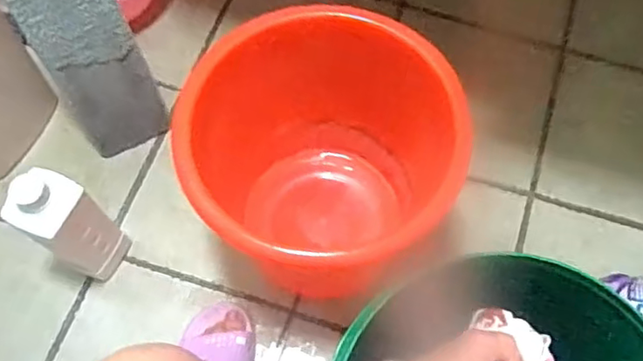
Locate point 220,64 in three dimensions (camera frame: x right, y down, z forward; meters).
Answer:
(-0.115, -0.133, 0.703)

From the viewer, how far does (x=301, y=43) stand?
742 millimetres

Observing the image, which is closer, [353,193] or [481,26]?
[353,193]

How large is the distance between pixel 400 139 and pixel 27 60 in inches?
23.62

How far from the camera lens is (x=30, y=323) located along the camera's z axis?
2.855ft

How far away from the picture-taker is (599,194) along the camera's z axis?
3.233 ft

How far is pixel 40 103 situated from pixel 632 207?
999mm

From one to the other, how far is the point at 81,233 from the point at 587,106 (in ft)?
2.72

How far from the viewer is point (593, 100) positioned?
1021 mm

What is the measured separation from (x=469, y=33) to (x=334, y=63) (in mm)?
472

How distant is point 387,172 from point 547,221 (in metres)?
0.27

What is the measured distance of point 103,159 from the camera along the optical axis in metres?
0.96

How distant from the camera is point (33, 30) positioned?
2.630 ft

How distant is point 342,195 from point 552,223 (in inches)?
13.32

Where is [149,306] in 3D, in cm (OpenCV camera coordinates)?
(-25.1, 18.6, 88.4)

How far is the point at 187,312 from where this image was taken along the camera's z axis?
878mm

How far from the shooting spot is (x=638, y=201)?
961mm

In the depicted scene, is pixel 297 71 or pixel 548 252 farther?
pixel 548 252

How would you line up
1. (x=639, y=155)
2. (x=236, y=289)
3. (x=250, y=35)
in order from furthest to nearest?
(x=639, y=155)
(x=236, y=289)
(x=250, y=35)

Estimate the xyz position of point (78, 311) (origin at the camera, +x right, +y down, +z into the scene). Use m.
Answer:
(-0.352, 0.192, 0.879)

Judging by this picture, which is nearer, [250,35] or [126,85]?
[250,35]

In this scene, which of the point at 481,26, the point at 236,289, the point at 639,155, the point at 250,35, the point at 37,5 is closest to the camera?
the point at 250,35

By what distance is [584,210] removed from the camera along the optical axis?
94.3cm
